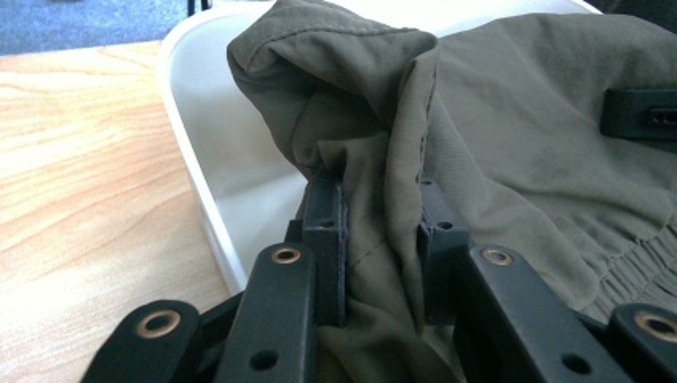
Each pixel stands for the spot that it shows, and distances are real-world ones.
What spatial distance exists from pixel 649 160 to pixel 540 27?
0.093 m

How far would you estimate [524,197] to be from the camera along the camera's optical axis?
171 millimetres

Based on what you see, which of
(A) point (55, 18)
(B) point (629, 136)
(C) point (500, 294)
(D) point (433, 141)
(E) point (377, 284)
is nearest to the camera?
(C) point (500, 294)

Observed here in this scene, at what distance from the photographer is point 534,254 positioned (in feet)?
0.478

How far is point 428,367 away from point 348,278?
0.085 feet

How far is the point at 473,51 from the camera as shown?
0.189 m

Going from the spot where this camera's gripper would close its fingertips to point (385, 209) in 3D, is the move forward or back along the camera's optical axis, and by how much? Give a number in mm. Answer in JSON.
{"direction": "back", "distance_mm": 28}

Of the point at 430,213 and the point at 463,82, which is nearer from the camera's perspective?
the point at 430,213

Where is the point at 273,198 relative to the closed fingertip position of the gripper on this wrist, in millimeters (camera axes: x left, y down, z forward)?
(47, -4, 86)

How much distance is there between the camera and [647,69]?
17.9 centimetres

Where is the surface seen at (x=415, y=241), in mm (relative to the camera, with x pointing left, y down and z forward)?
(-18, 12, 81)

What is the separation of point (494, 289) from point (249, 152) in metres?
0.158

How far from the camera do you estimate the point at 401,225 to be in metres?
0.081

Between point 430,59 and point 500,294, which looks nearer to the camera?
point 500,294

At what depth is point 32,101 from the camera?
0.193m

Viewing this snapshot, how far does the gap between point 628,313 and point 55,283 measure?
0.653 ft

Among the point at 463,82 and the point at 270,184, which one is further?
the point at 270,184

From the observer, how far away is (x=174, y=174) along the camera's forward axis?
0.193 m

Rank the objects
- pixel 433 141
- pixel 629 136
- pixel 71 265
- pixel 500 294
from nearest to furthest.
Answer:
pixel 500 294 → pixel 433 141 → pixel 71 265 → pixel 629 136

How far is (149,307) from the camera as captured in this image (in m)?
0.062

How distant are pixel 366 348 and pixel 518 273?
3.6 cm

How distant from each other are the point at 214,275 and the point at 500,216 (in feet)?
0.443

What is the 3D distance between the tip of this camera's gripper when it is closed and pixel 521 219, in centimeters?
7.8

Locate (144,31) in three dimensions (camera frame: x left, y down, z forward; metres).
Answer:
(0.597, -0.495, 1.057)

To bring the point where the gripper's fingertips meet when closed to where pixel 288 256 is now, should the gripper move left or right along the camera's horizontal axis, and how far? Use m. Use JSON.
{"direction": "left", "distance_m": 0.021}

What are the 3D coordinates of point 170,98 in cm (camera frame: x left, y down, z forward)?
(5.0, -2.8, 10.3)

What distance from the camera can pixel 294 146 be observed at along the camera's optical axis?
11.3cm
